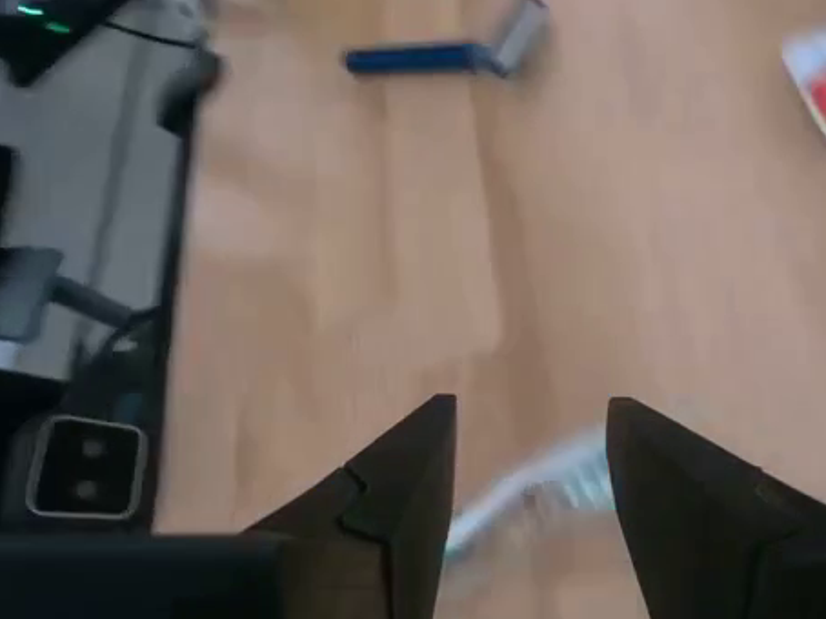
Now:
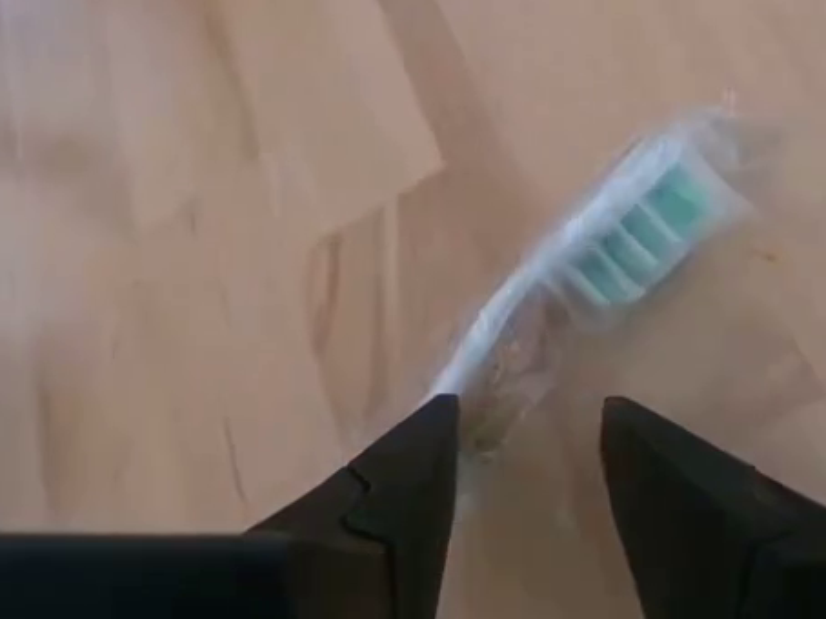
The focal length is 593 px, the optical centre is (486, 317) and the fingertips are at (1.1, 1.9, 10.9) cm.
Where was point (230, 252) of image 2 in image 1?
[364, 363]
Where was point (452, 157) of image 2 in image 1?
[508, 340]
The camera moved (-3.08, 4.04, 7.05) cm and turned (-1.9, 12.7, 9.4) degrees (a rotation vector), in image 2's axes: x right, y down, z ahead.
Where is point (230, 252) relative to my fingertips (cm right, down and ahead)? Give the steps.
Match in image 1: (364, 363)
Lens distortion: small
With the camera's turn undone = (364, 363) rotated by (1.9, -12.7, -9.4) degrees = (228, 378)
Shift in y = 378 - 252 = 126 px
Pixels from centre = 378 - 317 = 61 px
Depth = (focal length · move down - pixels from centre · move ahead) / shift = (593 · 4.04 - 61 · 7.05) / 126 = (2395.72 - 430.05) / 126 = 1965.67 / 126 = 15.6 cm
Right of the camera = (x - centre x) · depth / focal length = (230 - 486) · 15.6 / 593 = -6.7 cm
Down from the camera = (y - centre y) · depth / focal length = (252 - 317) · 15.6 / 593 = -1.7 cm
From the fingertips = (right, down, depth) - fingertips = (-6.7, -1.7, 15.6) - (1.1, 1.9, 10.9) = (-7.8, -3.6, 4.7) cm
Would closing now pinch that exact spot? no
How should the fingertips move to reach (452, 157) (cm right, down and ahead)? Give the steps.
Match in image 1: (508, 340)
Lens distortion: small
With the camera's turn undone = (508, 340) rotated by (1.9, -12.7, -9.4) degrees = (378, 327)
Shift in y = 327 - 157 = 170 px
Pixels from centre = 327 - 317 = 10 px
Depth = (focal length · move down - pixels from centre · move ahead) / shift = (593 · 4.04 - 10 · 7.05) / 170 = (2395.72 - 70.5) / 170 = 2325.22 / 170 = 13.7 cm
Right of the camera = (x - centre x) · depth / focal length = (452 - 486) · 13.7 / 593 = -0.8 cm
Down from the camera = (y - centre y) · depth / focal length = (157 - 317) · 13.7 / 593 = -3.7 cm
From the fingertips = (right, down, depth) - fingertips = (-0.8, -3.7, 13.7) - (1.1, 1.9, 10.9) = (-1.9, -5.6, 2.8) cm
Would closing now pinch that exact spot? no
